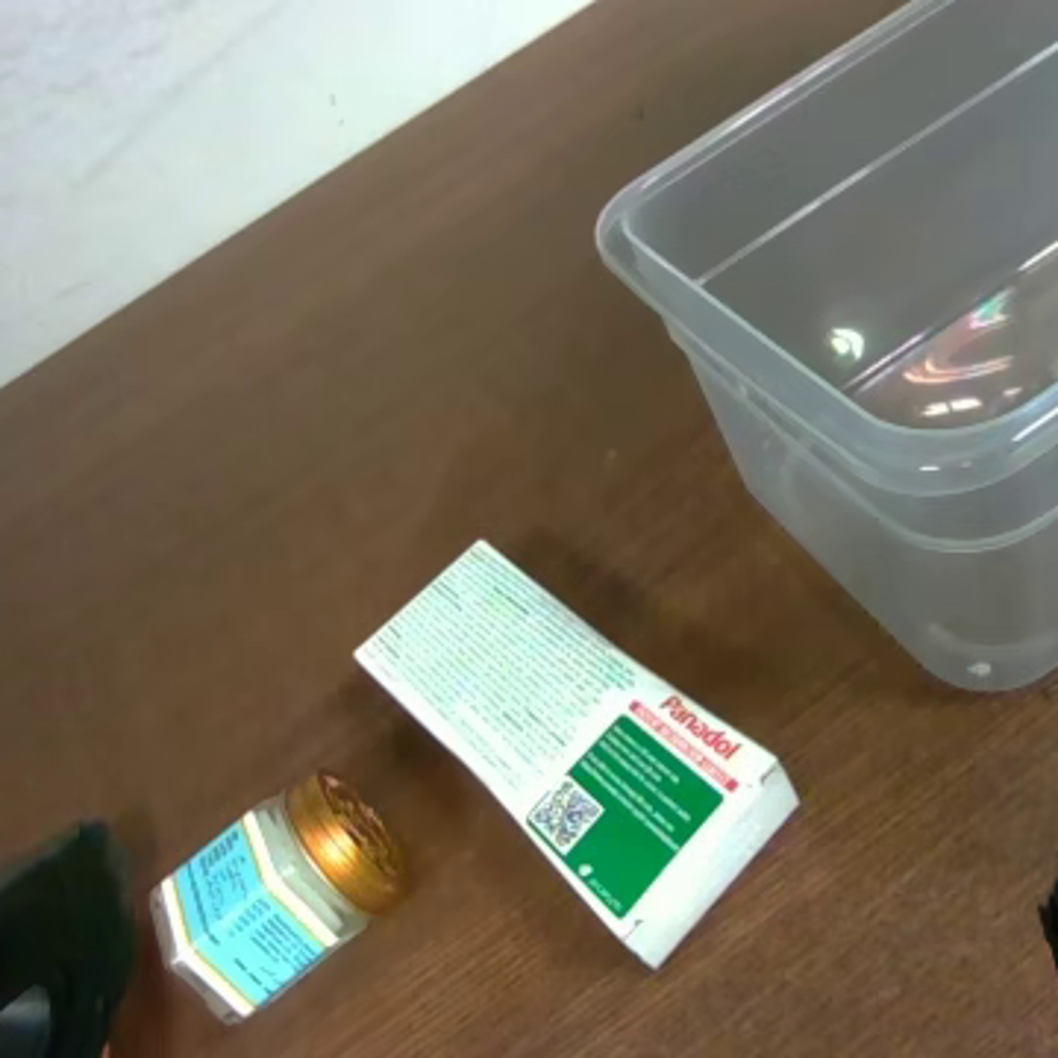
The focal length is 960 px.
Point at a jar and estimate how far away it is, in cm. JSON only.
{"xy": [292, 880], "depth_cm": 22.3}
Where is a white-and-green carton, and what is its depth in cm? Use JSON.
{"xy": [645, 794], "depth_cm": 21.2}
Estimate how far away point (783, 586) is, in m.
0.27
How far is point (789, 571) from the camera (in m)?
0.27
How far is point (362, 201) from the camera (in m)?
0.54
